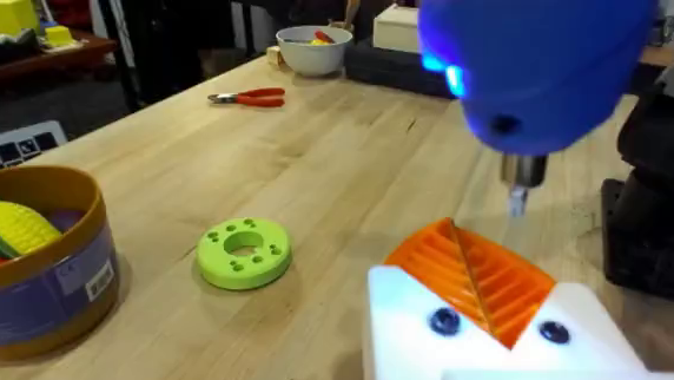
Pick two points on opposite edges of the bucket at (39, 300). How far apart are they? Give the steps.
Actual size: about 15.6 cm
Edges: (47, 165), (47, 352)
Apparent size = 352 - 165 = 187 px
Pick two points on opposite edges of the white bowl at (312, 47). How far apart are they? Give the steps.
Actual size: about 12.7 cm
Edges: (279, 50), (344, 50)
Apparent size = 344 - 279 = 65 px
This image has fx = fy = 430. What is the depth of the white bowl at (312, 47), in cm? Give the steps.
Depth = focal length * actual size / apparent size = 430 * 12.7 / 65 = 84.0 cm
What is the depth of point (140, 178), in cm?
54.1
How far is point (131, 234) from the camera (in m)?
0.453
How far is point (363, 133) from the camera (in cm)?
66.0
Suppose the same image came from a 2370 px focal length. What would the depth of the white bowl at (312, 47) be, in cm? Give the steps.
Depth = focal length * actual size / apparent size = 2370 * 12.7 / 65 = 463.1 cm
